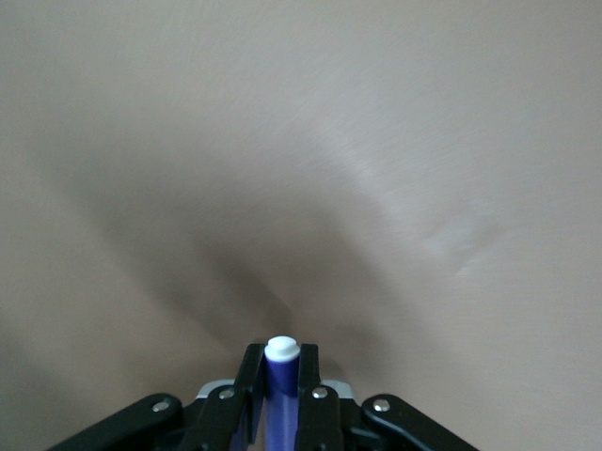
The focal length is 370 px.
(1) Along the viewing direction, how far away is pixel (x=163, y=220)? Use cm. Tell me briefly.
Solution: Estimated at 16.7 centimetres.
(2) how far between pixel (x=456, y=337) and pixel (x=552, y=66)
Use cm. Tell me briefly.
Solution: Just about 12.6 centimetres.
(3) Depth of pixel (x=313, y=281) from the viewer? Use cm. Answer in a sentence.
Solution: It's about 16.8 centimetres away.
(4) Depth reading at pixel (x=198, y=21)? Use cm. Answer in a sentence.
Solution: Its depth is about 15.7 centimetres.
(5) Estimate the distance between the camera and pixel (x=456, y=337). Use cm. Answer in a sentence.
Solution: I'd say 16.8 centimetres.
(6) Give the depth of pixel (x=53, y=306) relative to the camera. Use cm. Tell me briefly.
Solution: Roughly 17.3 centimetres.
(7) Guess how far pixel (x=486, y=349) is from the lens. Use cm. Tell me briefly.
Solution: Estimated at 16.9 centimetres.
